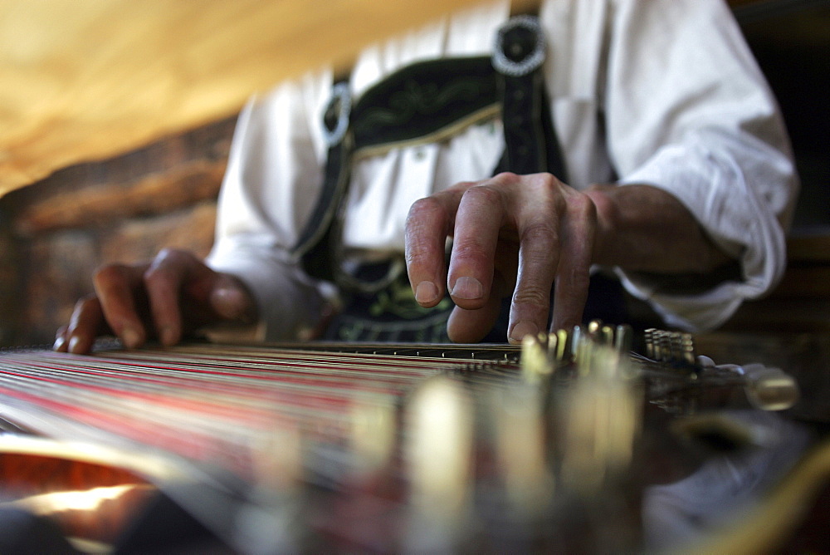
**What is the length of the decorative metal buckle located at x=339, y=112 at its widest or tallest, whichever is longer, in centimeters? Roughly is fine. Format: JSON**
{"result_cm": 7}

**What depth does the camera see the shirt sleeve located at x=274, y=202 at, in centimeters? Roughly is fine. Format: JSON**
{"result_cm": 105}

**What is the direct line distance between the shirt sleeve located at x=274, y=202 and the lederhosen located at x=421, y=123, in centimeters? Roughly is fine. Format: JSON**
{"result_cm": 30}

